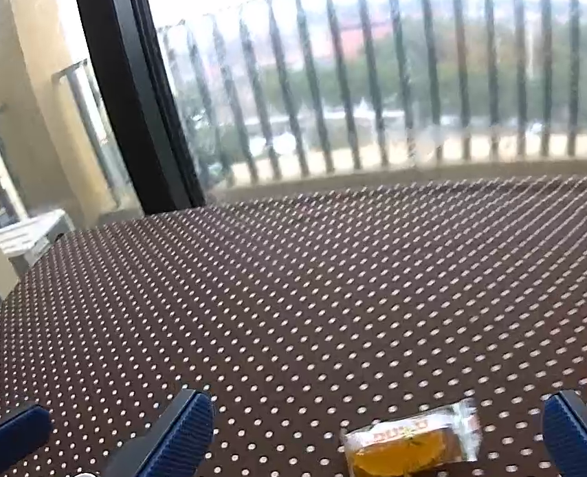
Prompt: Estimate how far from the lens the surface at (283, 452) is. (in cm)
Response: 20.3 cm.

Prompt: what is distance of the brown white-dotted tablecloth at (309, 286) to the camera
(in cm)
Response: 31.8 cm.

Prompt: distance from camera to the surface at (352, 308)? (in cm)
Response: 28.5 cm.

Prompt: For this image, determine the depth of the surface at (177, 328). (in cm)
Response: 31.8 cm.

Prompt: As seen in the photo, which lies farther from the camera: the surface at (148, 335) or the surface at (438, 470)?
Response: The surface at (148, 335).

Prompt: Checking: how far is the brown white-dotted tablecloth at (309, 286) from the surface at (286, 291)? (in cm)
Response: 1.8 cm.

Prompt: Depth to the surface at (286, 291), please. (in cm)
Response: 32.0 cm.

